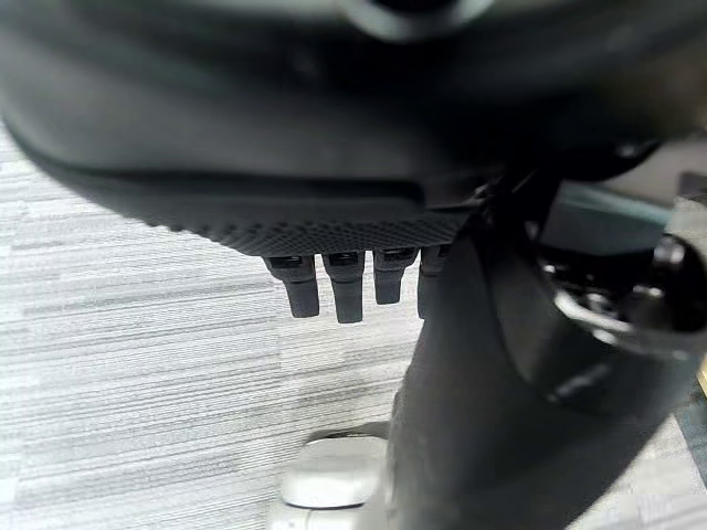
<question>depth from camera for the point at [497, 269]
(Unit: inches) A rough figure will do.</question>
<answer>2 in</answer>
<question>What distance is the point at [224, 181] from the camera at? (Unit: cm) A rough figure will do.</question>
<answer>6 cm</answer>
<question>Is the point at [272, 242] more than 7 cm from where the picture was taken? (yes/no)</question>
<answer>yes</answer>
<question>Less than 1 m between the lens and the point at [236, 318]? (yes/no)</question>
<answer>yes</answer>
